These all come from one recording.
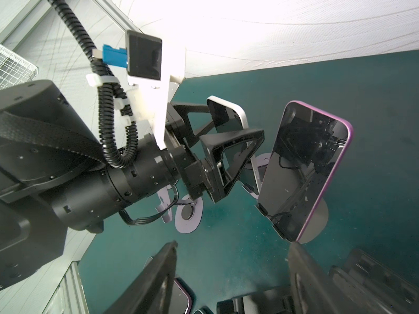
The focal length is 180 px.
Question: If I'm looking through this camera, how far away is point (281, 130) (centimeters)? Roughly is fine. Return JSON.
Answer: {"value_cm": 19}

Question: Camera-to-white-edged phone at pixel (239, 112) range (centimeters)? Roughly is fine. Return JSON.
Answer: {"value_cm": 18}

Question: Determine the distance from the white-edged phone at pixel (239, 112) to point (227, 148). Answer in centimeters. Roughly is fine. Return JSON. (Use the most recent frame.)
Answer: {"value_cm": 4}

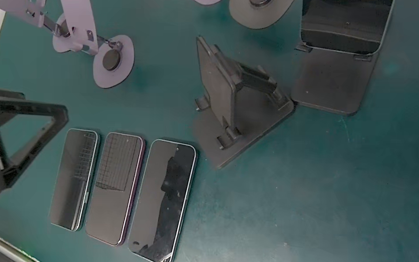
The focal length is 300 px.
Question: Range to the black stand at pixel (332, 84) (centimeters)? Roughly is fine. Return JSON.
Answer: {"value_cm": 34}

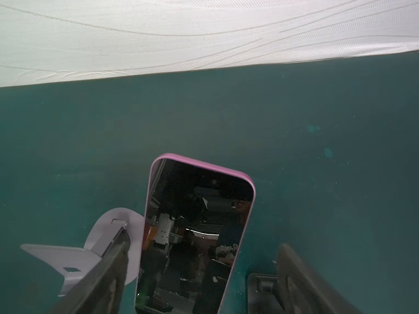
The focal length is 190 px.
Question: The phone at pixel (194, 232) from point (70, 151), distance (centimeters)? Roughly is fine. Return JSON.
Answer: {"value_cm": 26}

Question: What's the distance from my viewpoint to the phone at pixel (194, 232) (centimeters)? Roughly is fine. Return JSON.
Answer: {"value_cm": 13}

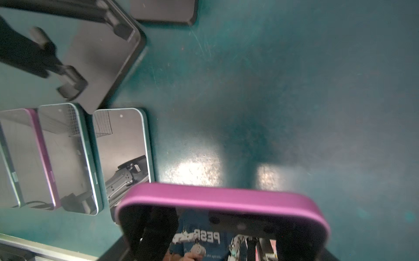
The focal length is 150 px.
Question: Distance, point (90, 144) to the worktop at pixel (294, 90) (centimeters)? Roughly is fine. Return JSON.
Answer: {"value_cm": 26}

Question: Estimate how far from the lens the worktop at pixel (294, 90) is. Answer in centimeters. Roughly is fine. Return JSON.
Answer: {"value_cm": 14}

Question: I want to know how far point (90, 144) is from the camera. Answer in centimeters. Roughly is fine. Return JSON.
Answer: {"value_cm": 20}

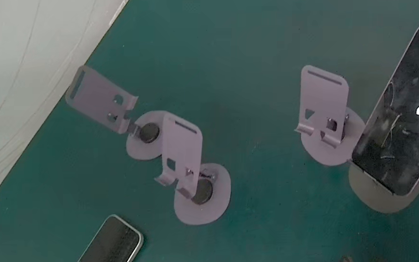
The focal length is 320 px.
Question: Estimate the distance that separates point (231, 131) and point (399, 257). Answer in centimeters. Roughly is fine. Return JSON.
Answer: {"value_cm": 27}

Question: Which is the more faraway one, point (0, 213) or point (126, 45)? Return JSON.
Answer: {"value": "point (126, 45)"}

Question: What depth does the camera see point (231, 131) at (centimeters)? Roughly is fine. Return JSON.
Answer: {"value_cm": 48}

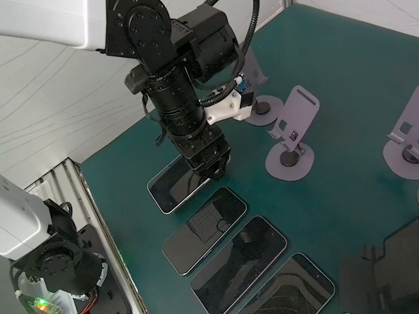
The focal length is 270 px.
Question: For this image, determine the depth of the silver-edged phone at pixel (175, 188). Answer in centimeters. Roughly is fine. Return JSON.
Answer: {"value_cm": 53}

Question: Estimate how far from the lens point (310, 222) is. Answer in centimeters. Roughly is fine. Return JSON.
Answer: {"value_cm": 40}

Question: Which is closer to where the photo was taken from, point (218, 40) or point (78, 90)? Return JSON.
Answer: {"value": "point (218, 40)"}

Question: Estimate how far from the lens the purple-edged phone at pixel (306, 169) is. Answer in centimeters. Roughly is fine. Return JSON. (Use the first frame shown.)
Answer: {"value_cm": 17}

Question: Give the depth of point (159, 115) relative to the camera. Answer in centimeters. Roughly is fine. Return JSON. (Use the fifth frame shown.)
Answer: {"value_cm": 55}

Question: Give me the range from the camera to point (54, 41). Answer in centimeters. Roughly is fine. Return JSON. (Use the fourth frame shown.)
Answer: {"value_cm": 19}

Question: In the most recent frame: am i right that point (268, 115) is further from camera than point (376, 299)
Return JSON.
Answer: {"value": true}

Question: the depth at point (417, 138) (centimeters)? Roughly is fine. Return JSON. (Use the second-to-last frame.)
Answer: {"value_cm": 27}

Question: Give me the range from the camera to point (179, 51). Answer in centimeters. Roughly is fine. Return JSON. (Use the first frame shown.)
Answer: {"value_cm": 15}

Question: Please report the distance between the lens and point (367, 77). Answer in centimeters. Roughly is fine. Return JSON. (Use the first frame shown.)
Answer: {"value_cm": 27}

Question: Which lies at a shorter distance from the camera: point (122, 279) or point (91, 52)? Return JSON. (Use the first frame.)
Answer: {"value": "point (91, 52)"}

